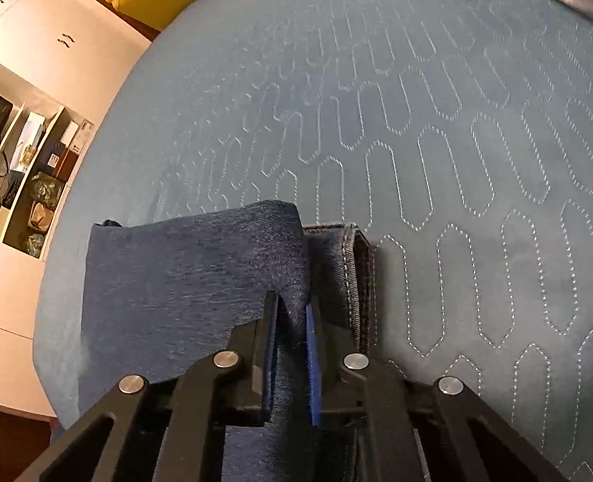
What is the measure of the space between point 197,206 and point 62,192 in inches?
74.10

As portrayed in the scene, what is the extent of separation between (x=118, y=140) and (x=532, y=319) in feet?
2.331

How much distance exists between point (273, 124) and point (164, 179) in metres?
0.153

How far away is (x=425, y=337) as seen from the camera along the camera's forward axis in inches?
4.61

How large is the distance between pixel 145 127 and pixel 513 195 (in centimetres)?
53.1

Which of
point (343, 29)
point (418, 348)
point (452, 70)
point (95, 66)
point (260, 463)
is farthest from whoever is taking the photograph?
point (95, 66)

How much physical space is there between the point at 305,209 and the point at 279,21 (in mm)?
323

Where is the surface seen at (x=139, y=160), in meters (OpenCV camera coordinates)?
(-0.233, -0.117, 0.399)

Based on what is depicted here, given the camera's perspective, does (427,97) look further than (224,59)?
No

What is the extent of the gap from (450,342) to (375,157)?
0.108 metres

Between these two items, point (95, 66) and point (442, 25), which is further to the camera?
point (95, 66)

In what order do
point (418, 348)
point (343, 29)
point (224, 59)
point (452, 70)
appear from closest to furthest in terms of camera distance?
point (418, 348) < point (452, 70) < point (343, 29) < point (224, 59)

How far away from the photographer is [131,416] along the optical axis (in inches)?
2.09

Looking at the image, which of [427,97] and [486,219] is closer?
[486,219]

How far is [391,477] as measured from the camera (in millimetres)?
41

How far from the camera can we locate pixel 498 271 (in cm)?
10.9

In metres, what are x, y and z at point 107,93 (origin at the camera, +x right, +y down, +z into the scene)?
(-1.418, -1.084, 1.761)

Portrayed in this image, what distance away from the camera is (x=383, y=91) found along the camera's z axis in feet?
0.598

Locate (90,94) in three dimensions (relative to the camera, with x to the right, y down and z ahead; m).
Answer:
(-1.490, -1.037, 1.641)

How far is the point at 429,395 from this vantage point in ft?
0.217

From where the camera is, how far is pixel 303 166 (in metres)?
0.195

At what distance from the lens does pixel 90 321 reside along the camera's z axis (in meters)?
0.206

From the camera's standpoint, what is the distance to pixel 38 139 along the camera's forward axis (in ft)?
4.420
